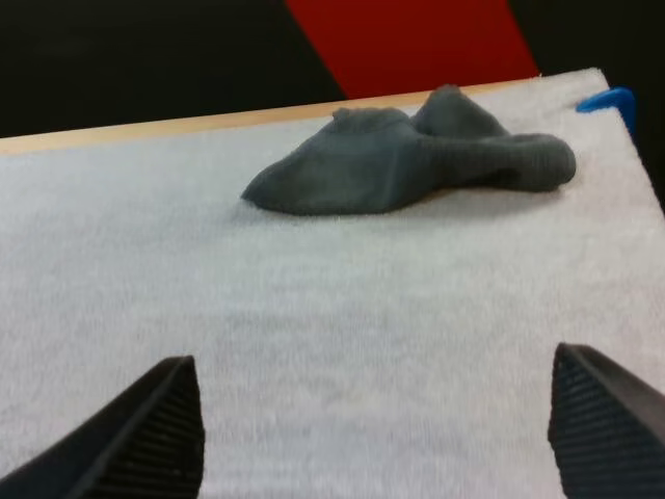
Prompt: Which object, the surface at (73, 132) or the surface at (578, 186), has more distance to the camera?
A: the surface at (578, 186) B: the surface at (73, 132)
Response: B

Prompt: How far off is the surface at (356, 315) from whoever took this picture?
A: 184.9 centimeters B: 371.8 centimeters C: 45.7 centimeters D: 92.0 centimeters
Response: C

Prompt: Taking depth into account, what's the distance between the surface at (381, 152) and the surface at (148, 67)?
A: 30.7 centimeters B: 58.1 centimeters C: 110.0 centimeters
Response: B

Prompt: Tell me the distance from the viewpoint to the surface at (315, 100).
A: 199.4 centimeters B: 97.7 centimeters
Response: B

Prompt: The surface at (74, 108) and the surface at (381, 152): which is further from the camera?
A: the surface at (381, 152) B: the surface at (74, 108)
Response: B

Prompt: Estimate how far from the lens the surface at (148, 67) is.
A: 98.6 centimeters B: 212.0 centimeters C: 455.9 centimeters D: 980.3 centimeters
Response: A

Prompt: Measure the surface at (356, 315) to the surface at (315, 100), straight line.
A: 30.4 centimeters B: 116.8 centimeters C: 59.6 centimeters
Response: C

